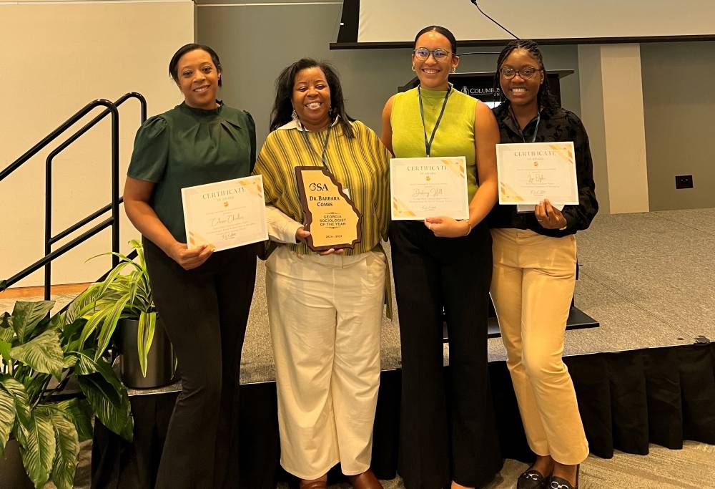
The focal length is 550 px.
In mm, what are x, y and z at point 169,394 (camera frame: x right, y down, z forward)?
(-654, 519, 1926)

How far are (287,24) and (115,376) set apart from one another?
13.8 feet

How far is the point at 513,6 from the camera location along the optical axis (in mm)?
5043

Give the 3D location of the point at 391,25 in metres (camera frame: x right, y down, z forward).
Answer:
(0.30, -1.95, 4.94)

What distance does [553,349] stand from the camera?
1648mm

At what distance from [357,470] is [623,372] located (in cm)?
107

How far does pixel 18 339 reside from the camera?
70.5 inches

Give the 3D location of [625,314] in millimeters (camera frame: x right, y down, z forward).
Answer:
(1222, 320, 2531)

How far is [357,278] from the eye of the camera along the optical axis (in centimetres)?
166

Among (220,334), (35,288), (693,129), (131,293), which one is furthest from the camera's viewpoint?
(693,129)

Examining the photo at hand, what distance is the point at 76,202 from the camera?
444 cm

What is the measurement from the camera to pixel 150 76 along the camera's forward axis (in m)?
4.49

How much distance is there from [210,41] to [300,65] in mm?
3921

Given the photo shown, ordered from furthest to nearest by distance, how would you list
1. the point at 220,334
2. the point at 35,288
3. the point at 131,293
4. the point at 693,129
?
the point at 693,129 → the point at 35,288 → the point at 131,293 → the point at 220,334

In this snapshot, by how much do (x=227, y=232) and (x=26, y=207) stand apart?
12.1ft

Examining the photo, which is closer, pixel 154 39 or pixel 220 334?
pixel 220 334

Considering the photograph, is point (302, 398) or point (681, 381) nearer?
point (302, 398)

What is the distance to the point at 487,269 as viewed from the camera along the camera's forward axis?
65.0 inches

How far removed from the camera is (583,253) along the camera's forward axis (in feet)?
12.8

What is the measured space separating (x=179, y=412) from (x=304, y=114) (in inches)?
36.3

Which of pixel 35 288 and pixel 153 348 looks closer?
pixel 153 348

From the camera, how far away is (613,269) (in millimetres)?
3400

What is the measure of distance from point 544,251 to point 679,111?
16.5ft
